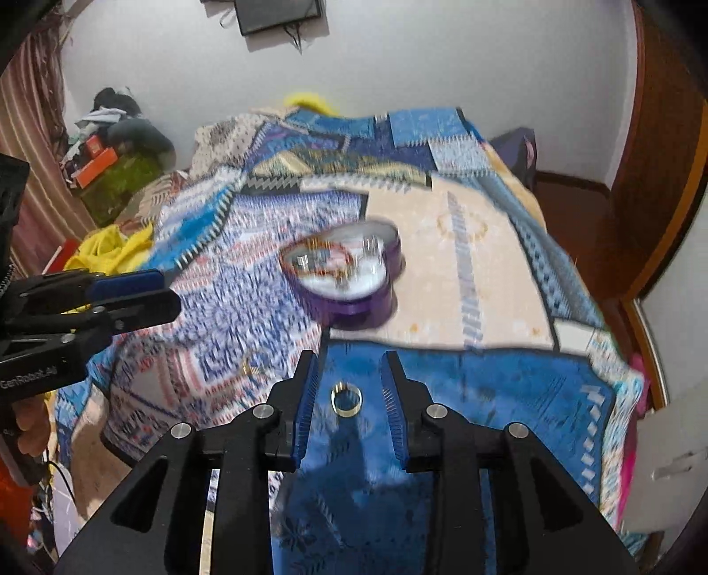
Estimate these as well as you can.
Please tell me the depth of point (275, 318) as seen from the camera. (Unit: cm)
Depth: 21.5 cm.

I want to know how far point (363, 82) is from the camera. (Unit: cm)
I'd say 106.7 cm.

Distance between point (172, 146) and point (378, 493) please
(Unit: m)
It's about 1.981 m.

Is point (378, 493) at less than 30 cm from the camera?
yes

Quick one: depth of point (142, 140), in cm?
That's 112.9 cm.

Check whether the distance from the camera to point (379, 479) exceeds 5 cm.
yes

